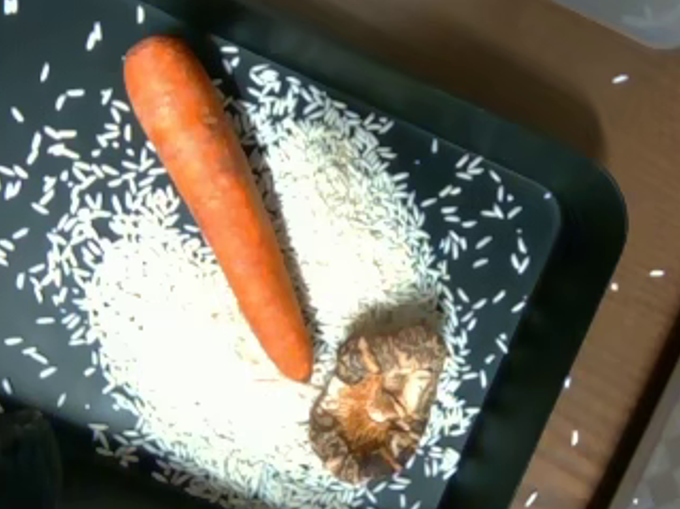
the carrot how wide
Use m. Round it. 0.02 m
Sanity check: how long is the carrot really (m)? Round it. 0.13 m
